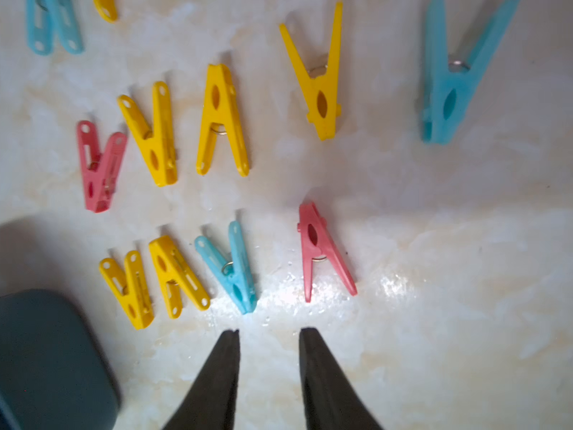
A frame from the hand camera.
What's nearer the camera in this picture, the spot at pixel [510, 110] or the spot at pixel [38, 132]?
the spot at pixel [510, 110]
Can you tell how far the spot at pixel [307, 177] is from the camera?
~0.139 meters
What is the true 3D distance from the spot at pixel [480, 66] to the spot at pixel [38, 132]?
~0.272 meters
Between the spot at pixel [41, 187] and the spot at pixel [514, 94], how far is it?
~0.302 meters
depth check: the spot at pixel [41, 187] vs the spot at pixel [480, 66], which is farther
the spot at pixel [41, 187]
How much farther into the scene does the spot at pixel [51, 339] lie than the spot at pixel [514, 94]?
~0.050 meters
